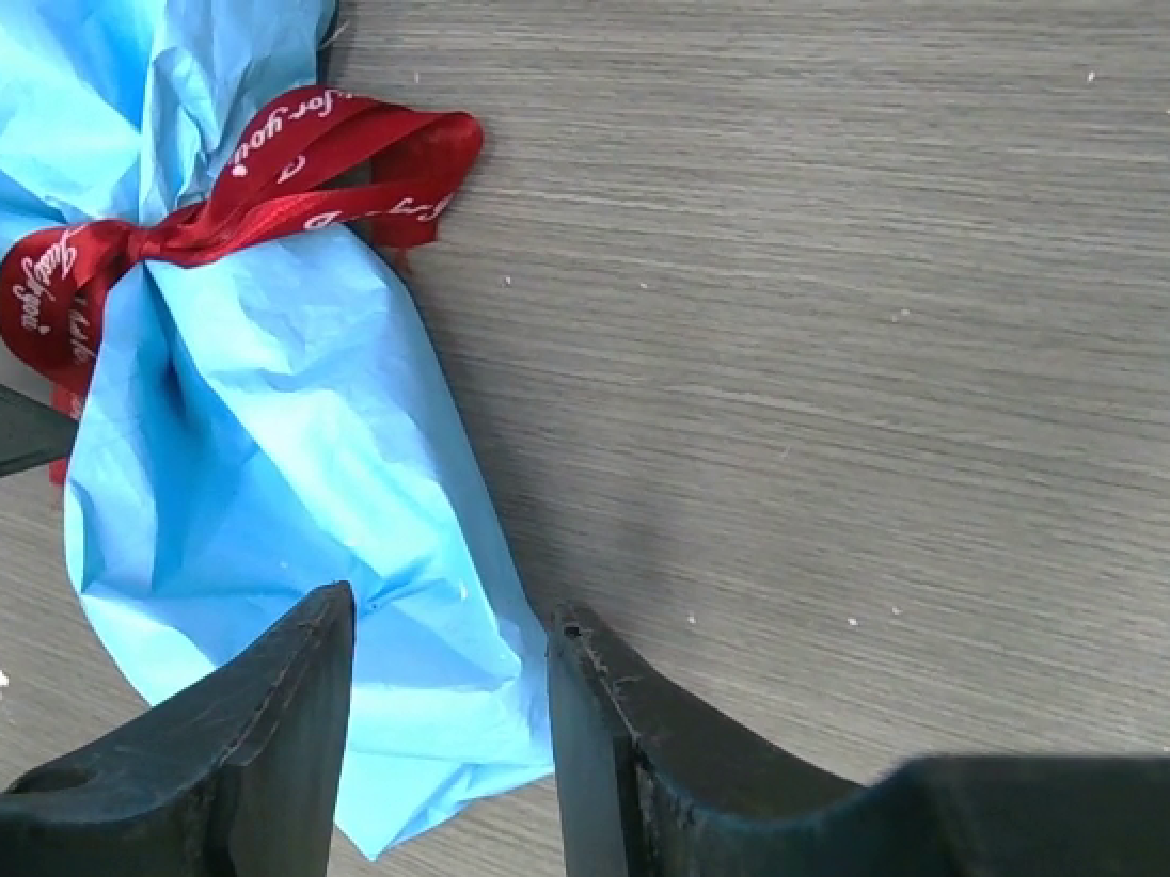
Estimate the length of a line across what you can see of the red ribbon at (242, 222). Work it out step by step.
True size ≈ 16.8 cm
Edge pixels: (5, 338), (466, 114)
Apparent size = sqrt((466 - 5)^2 + (338 - 114)^2) = 513 px
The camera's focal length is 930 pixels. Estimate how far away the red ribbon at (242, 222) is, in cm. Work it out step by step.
Depth = focal length * true size / apparent size = 930 * 16.8 / 513 = 30.5 cm
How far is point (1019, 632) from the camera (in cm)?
24.3
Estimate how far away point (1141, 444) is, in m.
0.231
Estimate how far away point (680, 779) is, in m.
0.076
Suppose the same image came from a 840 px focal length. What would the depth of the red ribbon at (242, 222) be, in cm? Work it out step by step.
Depth = focal length * true size / apparent size = 840 * 16.8 / 513 = 27.5 cm
